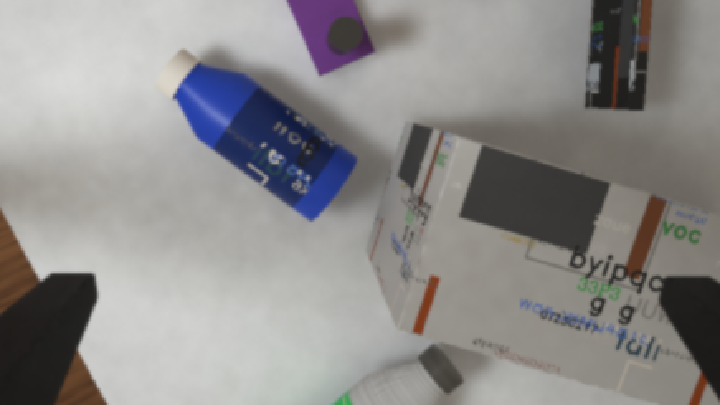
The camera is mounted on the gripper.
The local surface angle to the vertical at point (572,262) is 90 deg.
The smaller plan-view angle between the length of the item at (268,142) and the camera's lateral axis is 37 deg.
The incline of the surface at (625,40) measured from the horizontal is 89 deg.
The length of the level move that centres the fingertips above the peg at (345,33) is 6.8cm.
